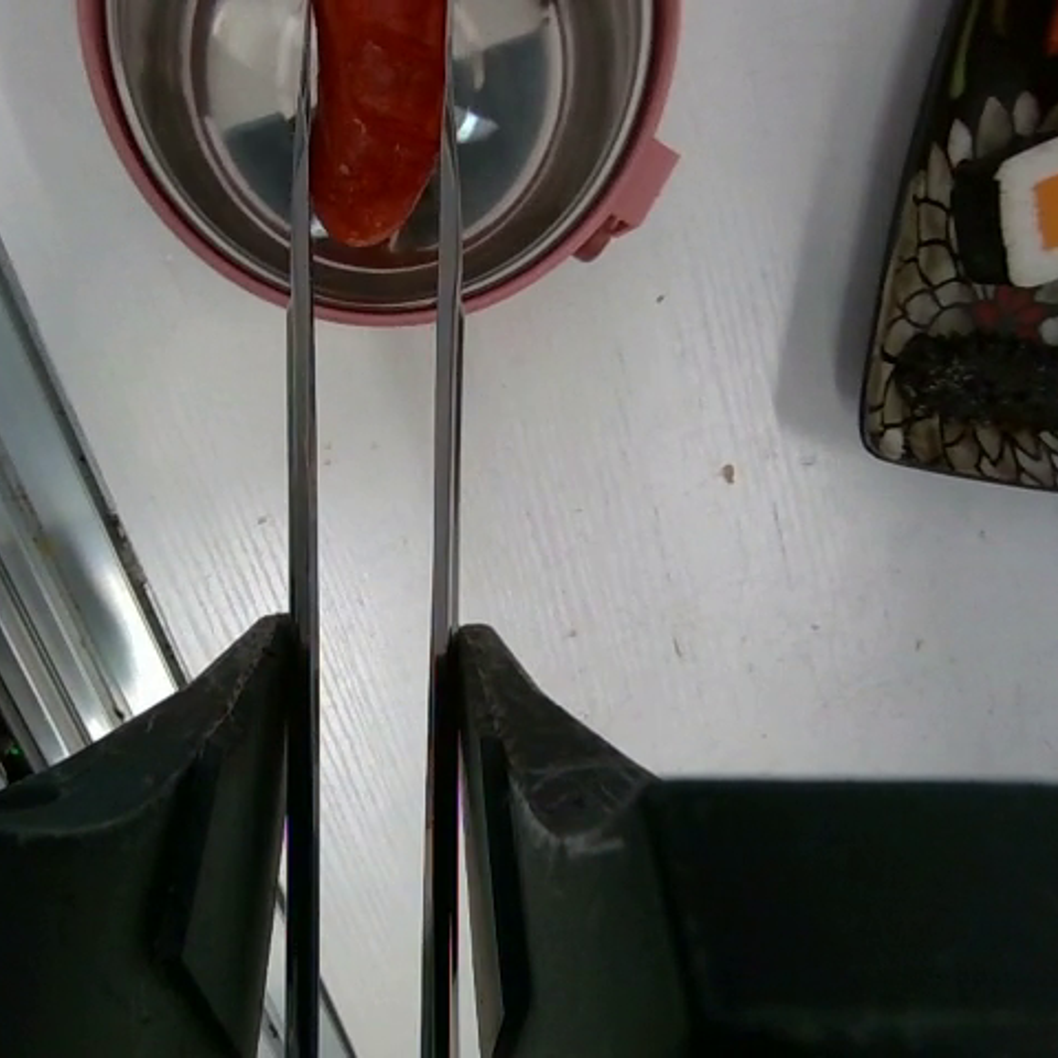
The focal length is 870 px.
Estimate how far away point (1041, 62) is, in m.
0.265
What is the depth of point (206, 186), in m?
0.229
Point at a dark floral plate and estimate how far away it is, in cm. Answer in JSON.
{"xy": [995, 98], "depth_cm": 26.7}
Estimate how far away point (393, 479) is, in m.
0.303
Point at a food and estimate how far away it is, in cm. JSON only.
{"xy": [378, 45], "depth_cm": 15.3}
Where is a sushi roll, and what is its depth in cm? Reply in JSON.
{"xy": [1039, 210], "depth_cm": 25.6}
